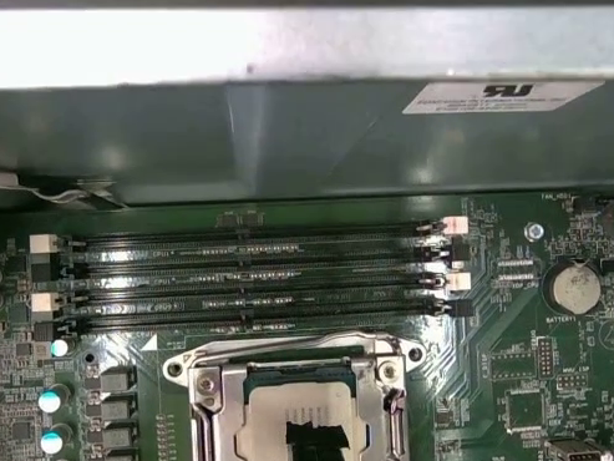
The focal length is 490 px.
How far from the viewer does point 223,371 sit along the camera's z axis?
0.599ft

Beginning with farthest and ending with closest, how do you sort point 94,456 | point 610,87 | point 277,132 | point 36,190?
point 94,456
point 36,190
point 277,132
point 610,87

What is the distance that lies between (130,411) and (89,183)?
0.284 ft

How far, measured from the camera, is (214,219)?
0.192 meters

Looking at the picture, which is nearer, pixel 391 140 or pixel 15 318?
pixel 391 140

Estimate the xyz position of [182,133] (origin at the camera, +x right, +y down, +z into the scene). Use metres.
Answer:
(-0.028, -0.021, 0.109)

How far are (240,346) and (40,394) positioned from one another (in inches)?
3.12

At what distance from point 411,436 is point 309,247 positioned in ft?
0.285

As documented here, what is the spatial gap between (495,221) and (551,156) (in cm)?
6.2

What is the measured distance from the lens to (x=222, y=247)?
192 mm

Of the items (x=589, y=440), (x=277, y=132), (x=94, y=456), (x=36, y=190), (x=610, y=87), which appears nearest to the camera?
(x=610, y=87)

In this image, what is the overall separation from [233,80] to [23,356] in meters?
0.182

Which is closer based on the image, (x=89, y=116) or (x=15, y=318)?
(x=89, y=116)

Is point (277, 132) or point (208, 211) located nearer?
point (277, 132)

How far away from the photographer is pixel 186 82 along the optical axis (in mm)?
44

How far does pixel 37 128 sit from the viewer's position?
0.103 metres

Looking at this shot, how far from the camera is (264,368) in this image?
0.611ft

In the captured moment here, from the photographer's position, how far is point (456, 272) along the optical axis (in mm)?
185

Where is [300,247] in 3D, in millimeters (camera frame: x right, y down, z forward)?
(-3, 7, 195)

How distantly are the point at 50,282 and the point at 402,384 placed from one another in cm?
13.8

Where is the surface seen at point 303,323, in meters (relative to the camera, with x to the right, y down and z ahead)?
(-0.002, 0.037, 0.193)

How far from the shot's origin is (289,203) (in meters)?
0.196

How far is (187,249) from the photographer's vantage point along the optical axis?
0.623 ft
